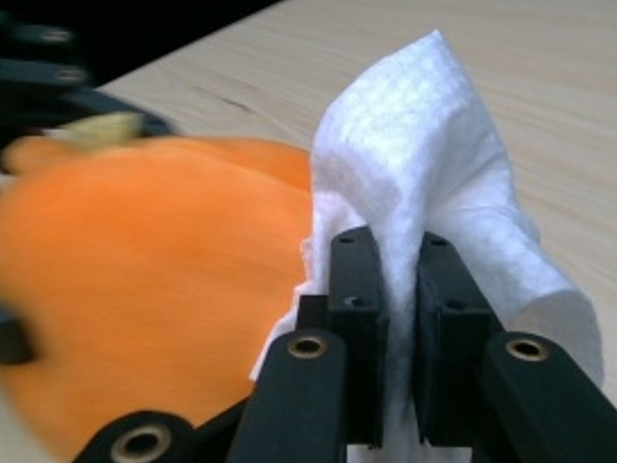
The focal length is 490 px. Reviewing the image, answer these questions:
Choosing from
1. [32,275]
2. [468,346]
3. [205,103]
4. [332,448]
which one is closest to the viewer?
[332,448]

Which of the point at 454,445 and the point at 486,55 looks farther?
the point at 486,55

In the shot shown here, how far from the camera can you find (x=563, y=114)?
0.952 ft

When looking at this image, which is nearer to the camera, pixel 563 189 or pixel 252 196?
pixel 252 196

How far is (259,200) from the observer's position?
0.350ft

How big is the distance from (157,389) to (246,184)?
0.046 meters

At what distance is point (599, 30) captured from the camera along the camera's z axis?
36.1 centimetres

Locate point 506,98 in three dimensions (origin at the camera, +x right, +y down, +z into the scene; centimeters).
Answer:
(13.1, -8.8, 31.8)

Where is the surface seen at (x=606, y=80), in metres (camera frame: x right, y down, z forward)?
(0.194, -0.098, 0.308)

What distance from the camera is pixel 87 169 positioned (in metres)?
0.137

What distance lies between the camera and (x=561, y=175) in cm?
25.0

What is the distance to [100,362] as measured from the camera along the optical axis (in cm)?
10.3

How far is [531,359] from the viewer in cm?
6.2

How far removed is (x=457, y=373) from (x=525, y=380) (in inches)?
0.56

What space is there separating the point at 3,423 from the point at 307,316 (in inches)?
7.81

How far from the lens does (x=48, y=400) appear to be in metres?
0.111

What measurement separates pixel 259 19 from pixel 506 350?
0.571 metres
